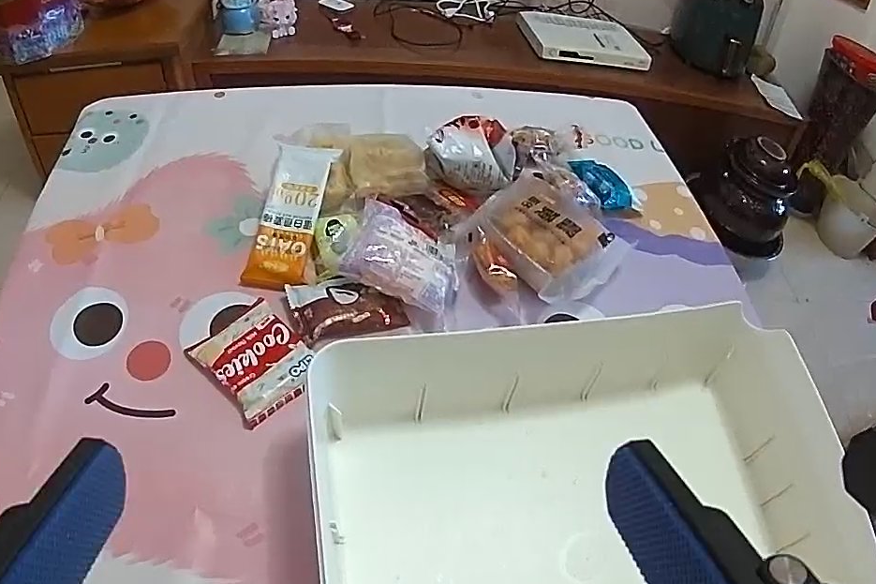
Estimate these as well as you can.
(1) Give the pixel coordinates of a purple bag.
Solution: <397, 257>
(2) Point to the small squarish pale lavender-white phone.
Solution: small squarish pale lavender-white phone not found
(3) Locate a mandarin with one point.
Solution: not found
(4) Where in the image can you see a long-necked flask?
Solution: no long-necked flask in this image
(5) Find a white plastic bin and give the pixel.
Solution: <532, 546>
